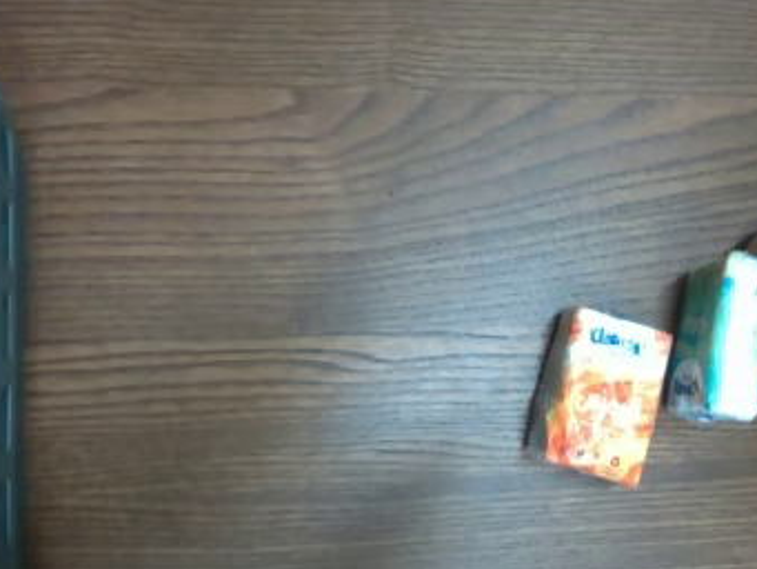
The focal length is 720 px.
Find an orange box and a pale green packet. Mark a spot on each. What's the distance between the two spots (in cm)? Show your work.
Orange box: at (604, 376), depth ≈ 33.6 cm
Pale green packet: at (718, 383), depth ≈ 32.3 cm
Offset across the image ≈ 4.9 cm
Depth offset = 33.6 - 32.3 = 1.3 cm
Distance = √(offset across the image² + depth offset²) = √(4.9² + 1.3²) = 5.1 cm
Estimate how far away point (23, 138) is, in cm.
33.1
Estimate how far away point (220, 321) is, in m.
0.339
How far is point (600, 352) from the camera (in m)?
0.336
